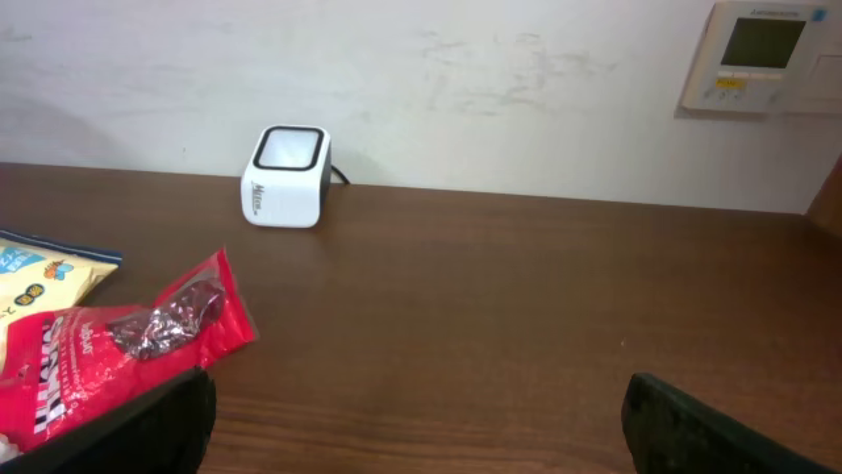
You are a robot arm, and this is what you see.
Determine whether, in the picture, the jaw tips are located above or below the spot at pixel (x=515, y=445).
above

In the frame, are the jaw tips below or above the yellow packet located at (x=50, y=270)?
below

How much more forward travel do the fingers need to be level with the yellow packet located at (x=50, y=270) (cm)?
22.1

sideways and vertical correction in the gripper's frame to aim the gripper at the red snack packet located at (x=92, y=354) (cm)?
left: 20.9 / down: 11.1

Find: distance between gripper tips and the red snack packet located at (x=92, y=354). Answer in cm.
27.6

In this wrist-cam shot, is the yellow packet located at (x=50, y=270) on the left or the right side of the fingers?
left

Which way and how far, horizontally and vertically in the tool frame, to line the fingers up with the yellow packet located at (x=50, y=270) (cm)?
left: 29.4 / down: 9.4

